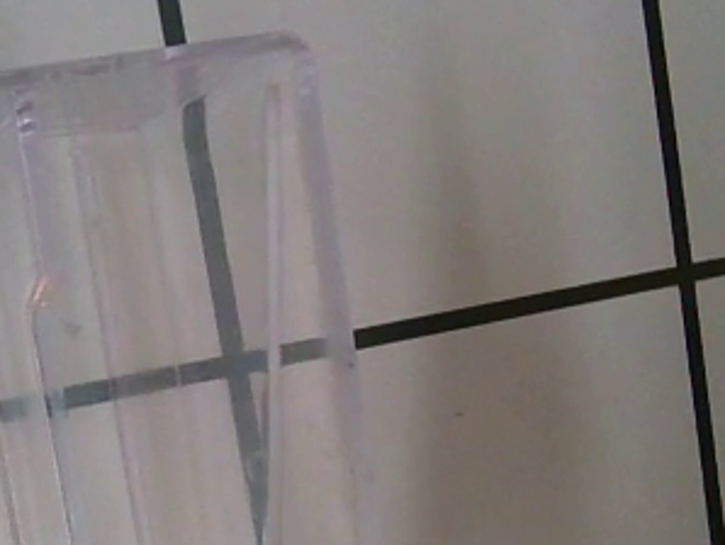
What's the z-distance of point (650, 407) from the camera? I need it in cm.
20.8 cm.
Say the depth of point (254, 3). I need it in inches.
7.1 in.
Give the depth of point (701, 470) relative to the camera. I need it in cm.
21.2 cm.
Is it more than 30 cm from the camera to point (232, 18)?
No.
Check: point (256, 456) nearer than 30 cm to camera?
Yes.
